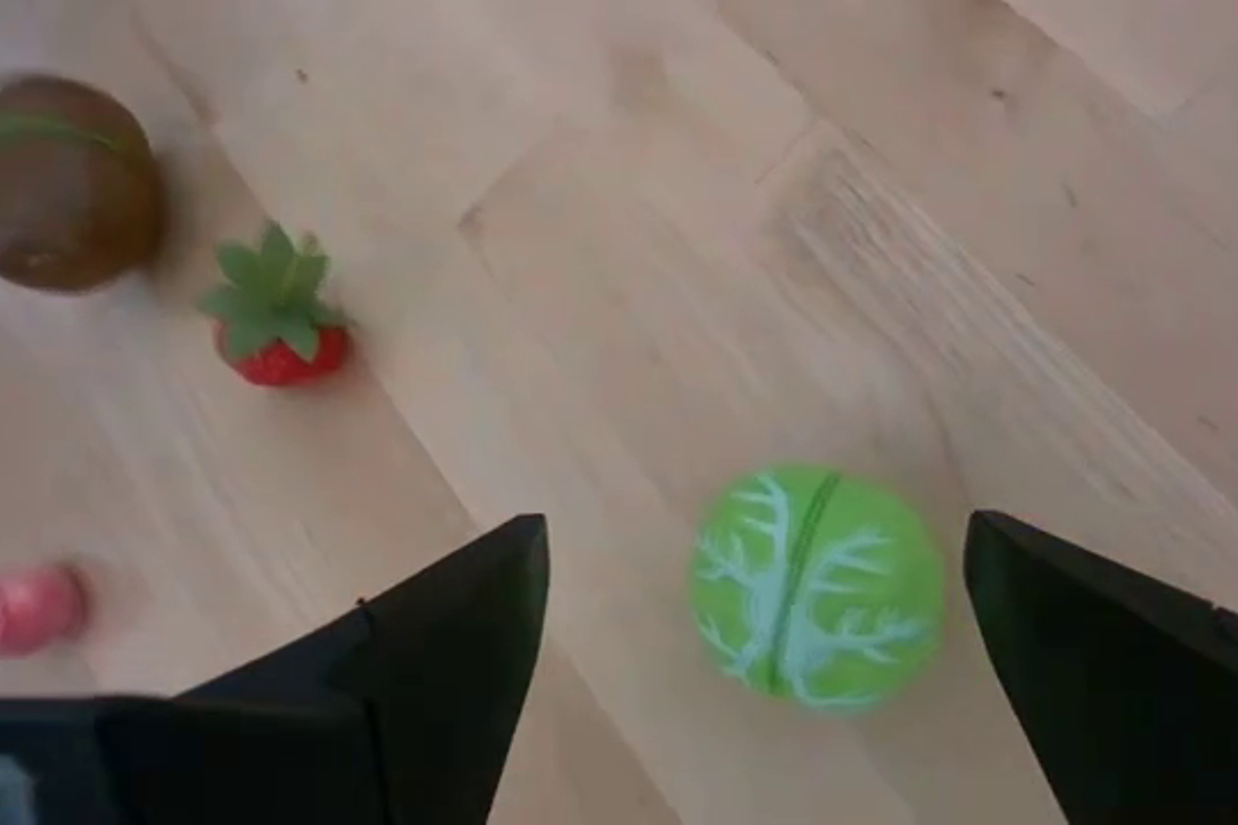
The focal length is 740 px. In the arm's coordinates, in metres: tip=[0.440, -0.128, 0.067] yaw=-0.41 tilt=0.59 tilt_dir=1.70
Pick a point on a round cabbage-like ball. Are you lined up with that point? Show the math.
Round cabbage-like ball: pixel (819, 583)
Where the gripper would land: (795, 538)
Offset right in the image ≈ 0.005 m
Offset up in the image ≈ -0.008 m
Image right, in the arm's axes = (cos(yaw), sin(yaw)) = (cos(-0.41), sin(-0.41)) = (0.917, -0.399)
Image up, in the arm's axes = (-sin(yaw), cos(yaw)) = (0.399, 0.917)
Move = offset right · image right + offset up · image up = 0.005 · (0.917, -0.399) + (-0.008) · (0.399, 0.917) = (0.001, -0.009) m
Target = tip + move = (0.440, -0.128) + (0.001, -0.009) = (0.441, -0.137) m
Distance to move = √(0.001² + (-0.009)²) = 0.009 m
Lined up (within 0.02 m)? 0.009 < 0.02, so yes
